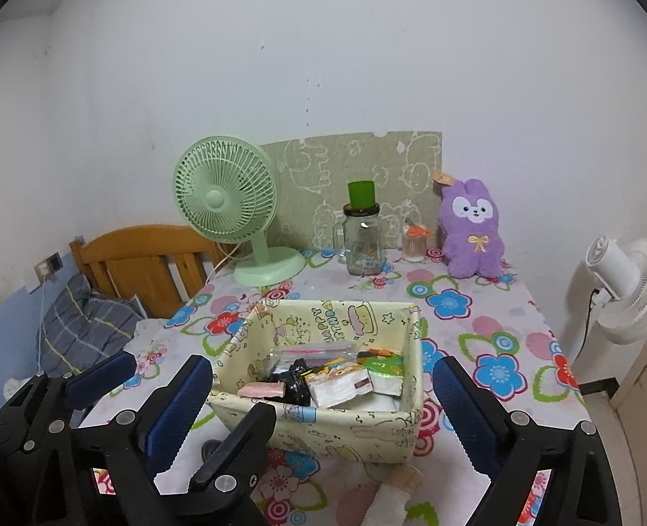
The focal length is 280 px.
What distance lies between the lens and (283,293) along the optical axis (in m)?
0.55

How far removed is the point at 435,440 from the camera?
233mm

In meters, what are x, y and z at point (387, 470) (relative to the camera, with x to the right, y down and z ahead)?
(0.064, 0.201, 0.214)

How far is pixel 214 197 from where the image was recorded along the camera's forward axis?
1.492 ft

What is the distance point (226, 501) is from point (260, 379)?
0.889 ft

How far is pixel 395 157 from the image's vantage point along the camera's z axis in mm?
582

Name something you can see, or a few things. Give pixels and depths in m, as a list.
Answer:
- pale sock (387,509): 0.163 m
- tissue pack (340,383): 0.211 m

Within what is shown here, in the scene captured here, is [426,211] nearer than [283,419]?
No

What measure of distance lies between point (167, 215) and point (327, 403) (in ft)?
2.63

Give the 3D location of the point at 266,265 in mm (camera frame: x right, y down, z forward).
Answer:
(-126, 5, 619)

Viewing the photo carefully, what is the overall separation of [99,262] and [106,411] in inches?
37.15

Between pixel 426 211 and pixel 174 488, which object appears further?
pixel 426 211

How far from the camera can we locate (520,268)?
61.2cm

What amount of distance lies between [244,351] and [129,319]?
2.671ft

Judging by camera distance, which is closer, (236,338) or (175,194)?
(236,338)

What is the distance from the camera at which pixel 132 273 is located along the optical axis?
895mm

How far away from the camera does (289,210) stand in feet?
2.28

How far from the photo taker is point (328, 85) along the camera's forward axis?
53.5cm
